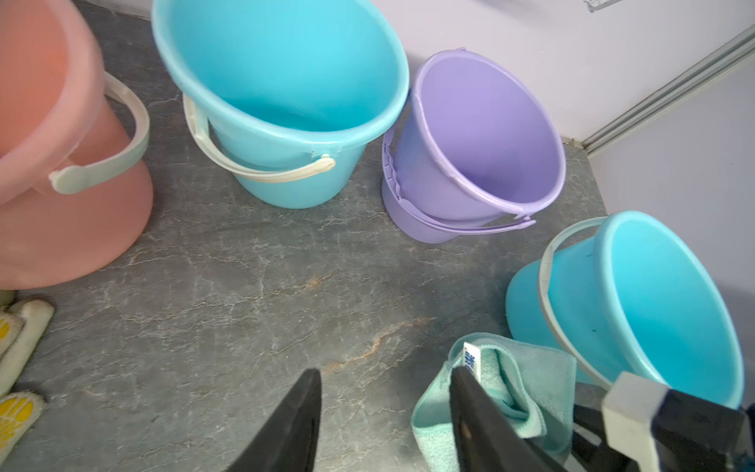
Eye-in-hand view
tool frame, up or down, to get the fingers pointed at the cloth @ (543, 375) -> Down
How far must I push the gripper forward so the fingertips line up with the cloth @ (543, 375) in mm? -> 90 millimetres
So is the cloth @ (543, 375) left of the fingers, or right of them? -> Right
